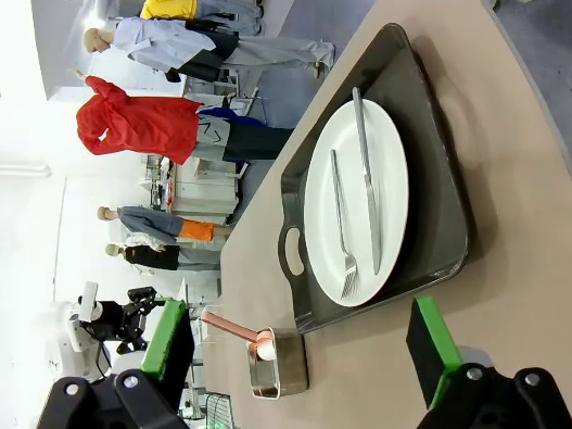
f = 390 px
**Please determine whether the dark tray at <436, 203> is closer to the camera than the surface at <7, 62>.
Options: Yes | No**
Yes

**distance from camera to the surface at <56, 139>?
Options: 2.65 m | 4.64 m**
4.64 m

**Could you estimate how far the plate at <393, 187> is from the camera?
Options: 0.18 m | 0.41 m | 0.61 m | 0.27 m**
0.41 m

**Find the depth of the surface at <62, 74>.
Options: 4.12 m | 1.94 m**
4.12 m

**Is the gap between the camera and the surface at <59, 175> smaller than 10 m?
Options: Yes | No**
Yes

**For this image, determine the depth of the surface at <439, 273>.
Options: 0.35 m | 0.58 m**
0.35 m

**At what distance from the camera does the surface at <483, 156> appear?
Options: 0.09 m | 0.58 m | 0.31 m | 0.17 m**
0.31 m

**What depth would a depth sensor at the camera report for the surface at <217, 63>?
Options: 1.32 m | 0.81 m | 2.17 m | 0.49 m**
2.17 m

